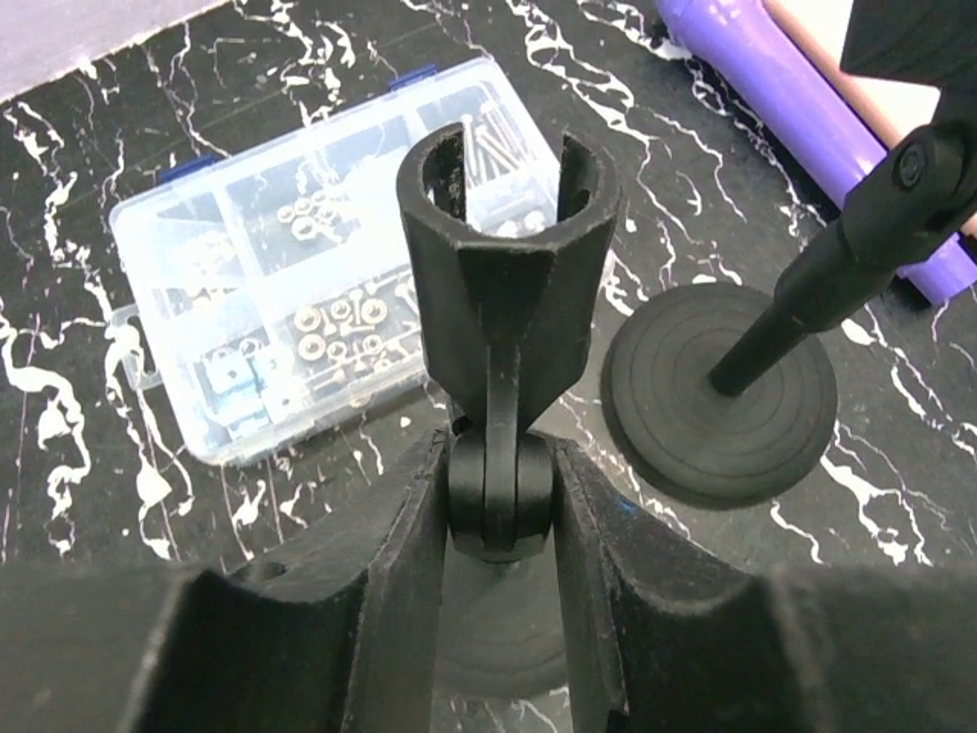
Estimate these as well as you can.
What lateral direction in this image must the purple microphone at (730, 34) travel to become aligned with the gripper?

left

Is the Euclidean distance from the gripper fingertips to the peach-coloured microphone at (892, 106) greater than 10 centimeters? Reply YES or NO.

YES

